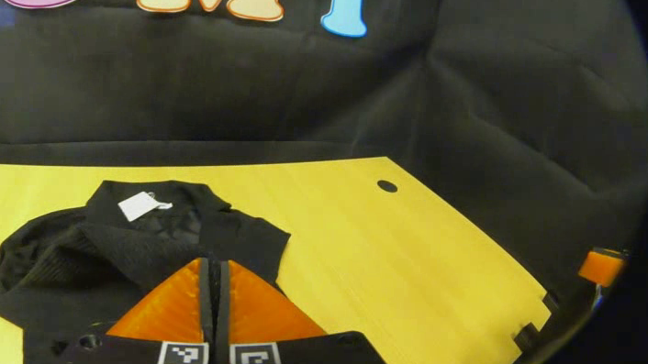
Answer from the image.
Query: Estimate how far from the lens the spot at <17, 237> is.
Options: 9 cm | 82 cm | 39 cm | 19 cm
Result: 19 cm
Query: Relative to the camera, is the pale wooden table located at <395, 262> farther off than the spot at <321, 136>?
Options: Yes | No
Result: No
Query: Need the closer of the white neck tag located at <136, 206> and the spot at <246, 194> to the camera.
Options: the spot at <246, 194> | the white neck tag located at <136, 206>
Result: the white neck tag located at <136, 206>
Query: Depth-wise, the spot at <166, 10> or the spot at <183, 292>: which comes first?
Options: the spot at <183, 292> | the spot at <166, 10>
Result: the spot at <183, 292>
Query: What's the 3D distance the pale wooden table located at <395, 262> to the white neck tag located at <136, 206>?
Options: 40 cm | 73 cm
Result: 40 cm
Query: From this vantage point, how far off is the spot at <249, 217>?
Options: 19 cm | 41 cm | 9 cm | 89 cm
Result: 41 cm
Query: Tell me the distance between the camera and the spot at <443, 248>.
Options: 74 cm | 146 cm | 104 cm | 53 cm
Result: 53 cm
